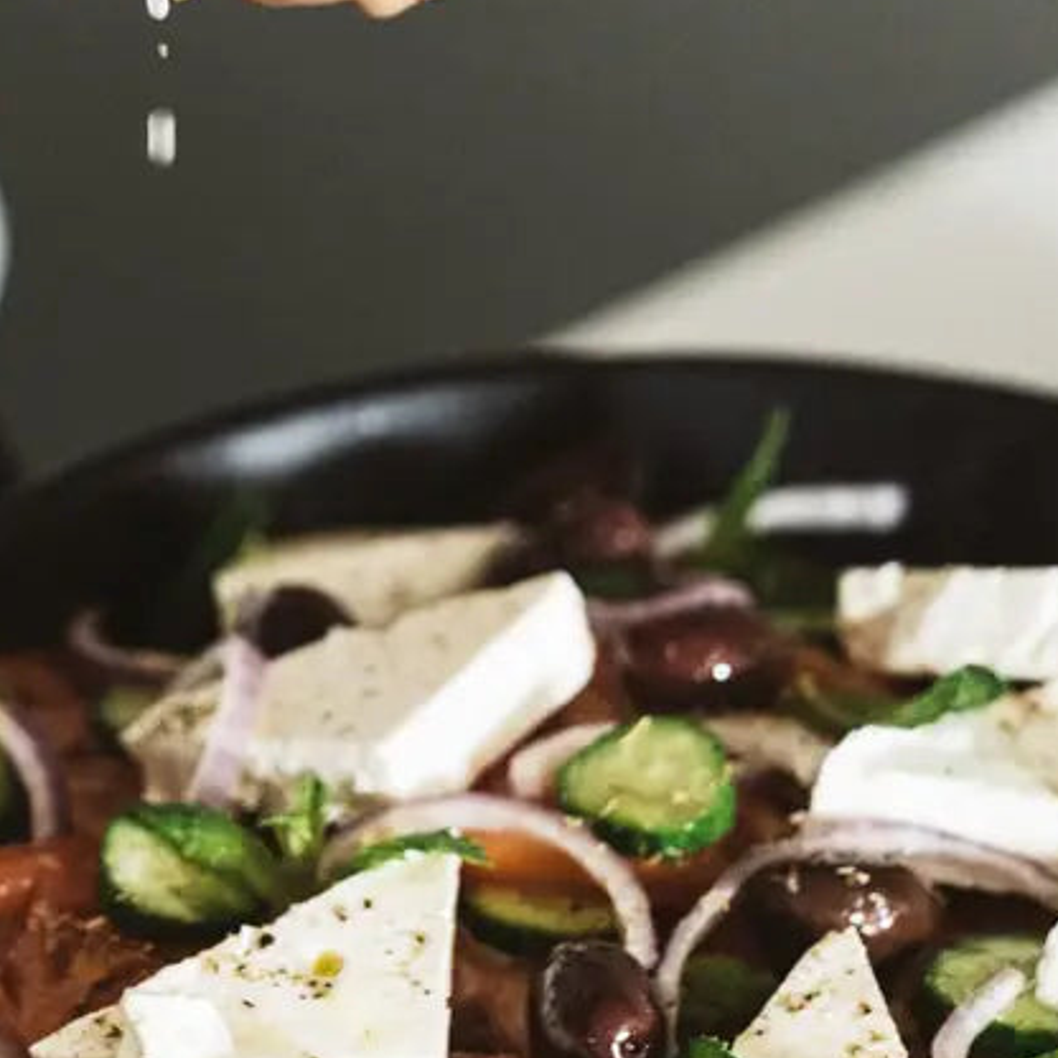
The camera depth at the red onion slice at (860, 848) is 63.9cm.
Lengthwise, the feta cheese chunk at (390, 698) comes in at around 7.2cm.
Seen from the camera, the feta cheese chunk at (390, 698) lies at a depth of 66.3cm.
